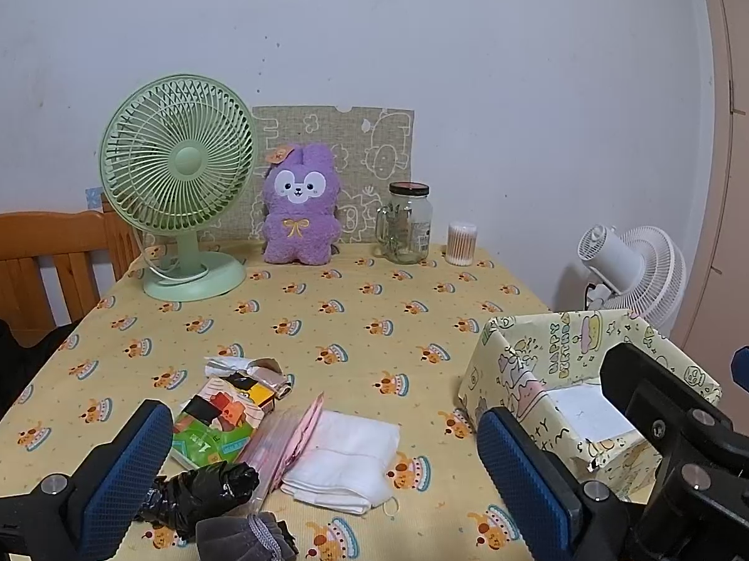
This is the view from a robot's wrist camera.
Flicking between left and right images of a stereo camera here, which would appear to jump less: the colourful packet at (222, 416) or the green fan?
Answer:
The green fan.
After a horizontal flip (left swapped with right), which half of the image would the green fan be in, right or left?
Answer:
Right.
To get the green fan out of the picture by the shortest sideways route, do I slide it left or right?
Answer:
Left.
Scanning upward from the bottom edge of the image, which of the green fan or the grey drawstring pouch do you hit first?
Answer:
The grey drawstring pouch.
